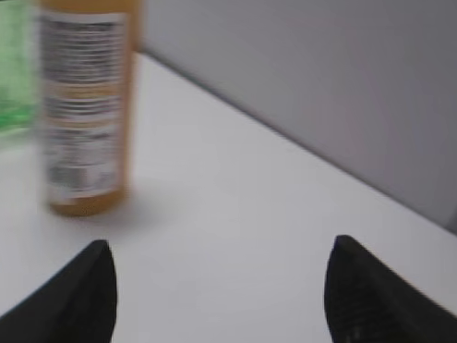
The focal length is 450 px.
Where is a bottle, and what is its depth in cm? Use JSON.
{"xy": [90, 14], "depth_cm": 21.0}
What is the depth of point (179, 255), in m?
0.245
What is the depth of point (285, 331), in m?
0.210
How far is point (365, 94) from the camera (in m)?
0.297
